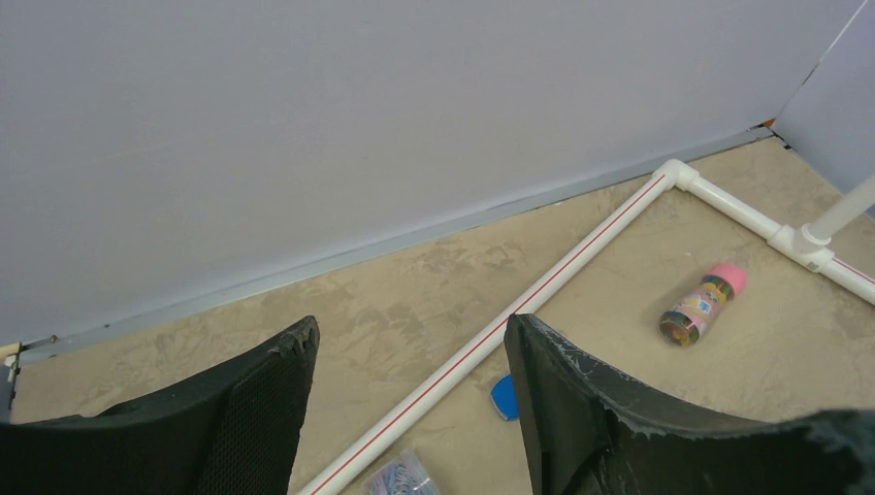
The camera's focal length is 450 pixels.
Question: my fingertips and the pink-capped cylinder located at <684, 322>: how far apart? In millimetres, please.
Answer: 440 mm.

